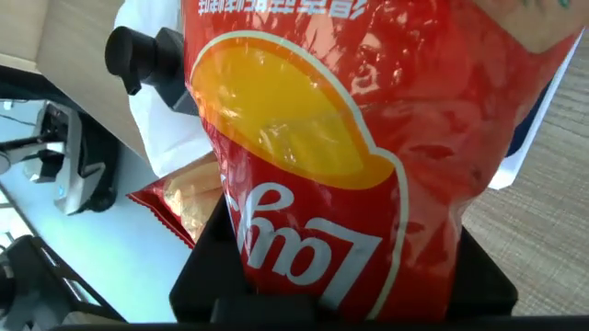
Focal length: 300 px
Pixel (66, 71) has a depth from the camera of 498 millimetres.
Pixel (38, 51) has a depth from the camera of 542 millimetres.
Between pixel (66, 71) and pixel (38, 51), the distance is 108 millimetres.
